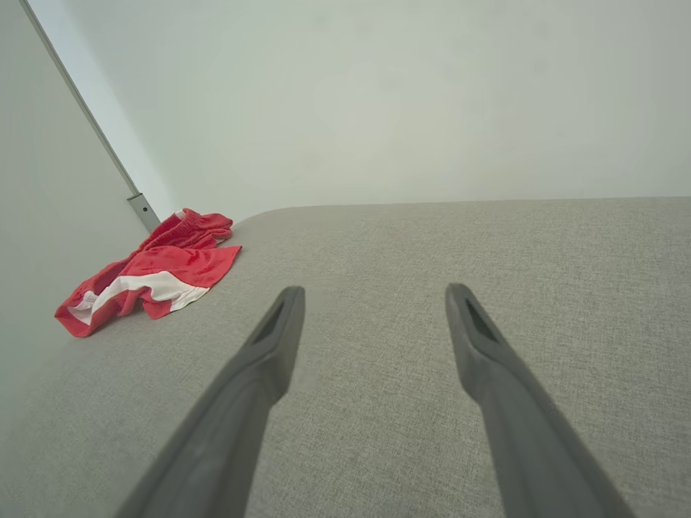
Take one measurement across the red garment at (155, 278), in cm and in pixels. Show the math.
True size ≈ 25.4 cm
Endpoints: (80, 336), (231, 221)
Apparent size = √((231 - 80)² + (336 - 221)²) = 190 px
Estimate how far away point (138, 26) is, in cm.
76.1
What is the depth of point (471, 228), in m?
0.345
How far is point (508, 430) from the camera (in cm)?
6.8
